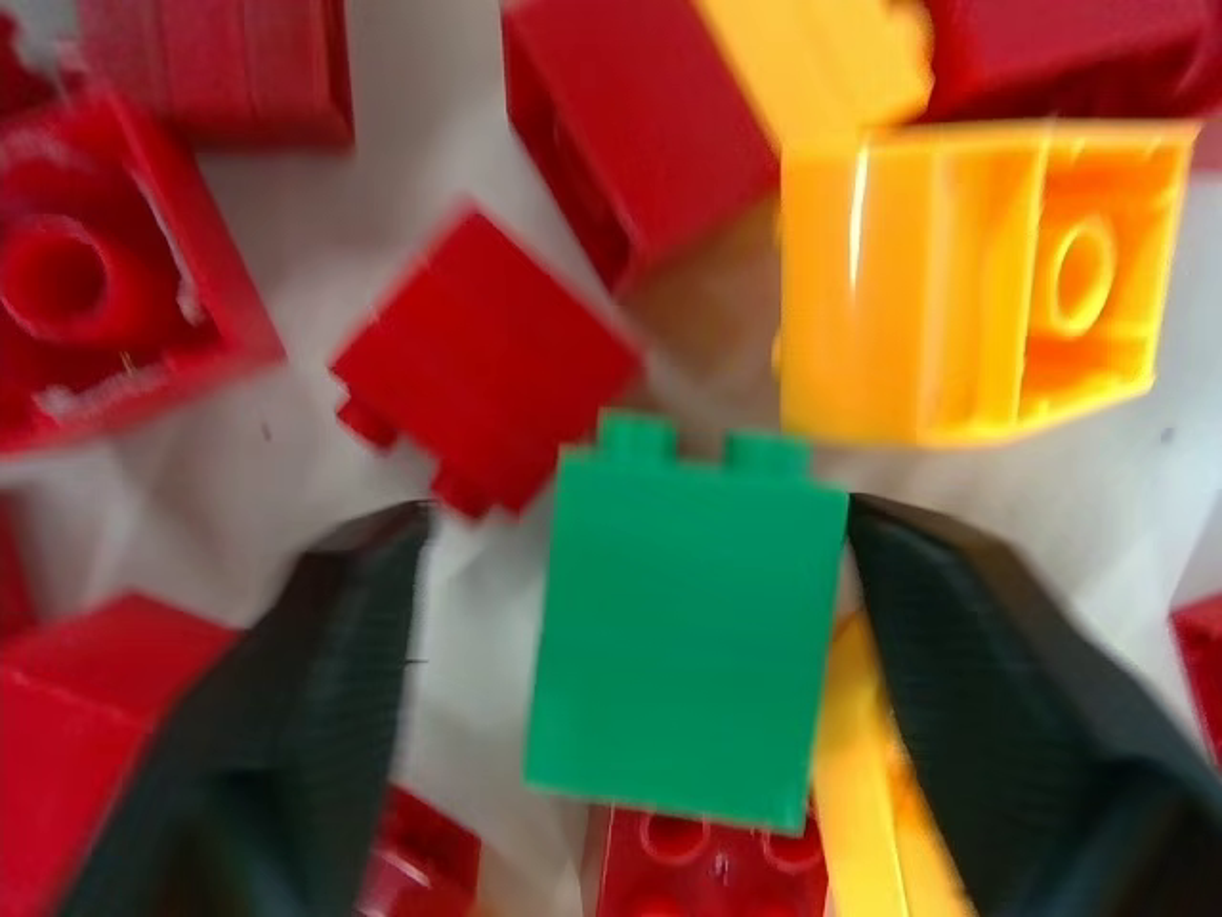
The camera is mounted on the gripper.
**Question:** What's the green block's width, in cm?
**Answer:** Something like 3.4 cm.

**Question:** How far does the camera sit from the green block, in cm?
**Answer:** The camera is 8.8 cm from the green block.

